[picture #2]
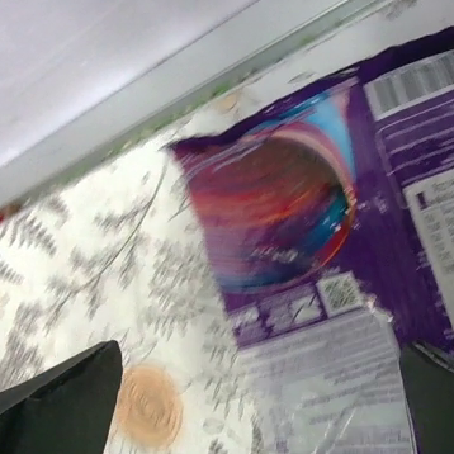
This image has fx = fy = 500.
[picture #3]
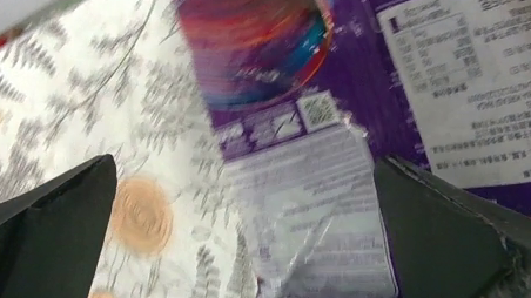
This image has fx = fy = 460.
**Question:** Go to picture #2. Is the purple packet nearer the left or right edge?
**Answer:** right

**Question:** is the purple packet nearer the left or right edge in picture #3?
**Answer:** right

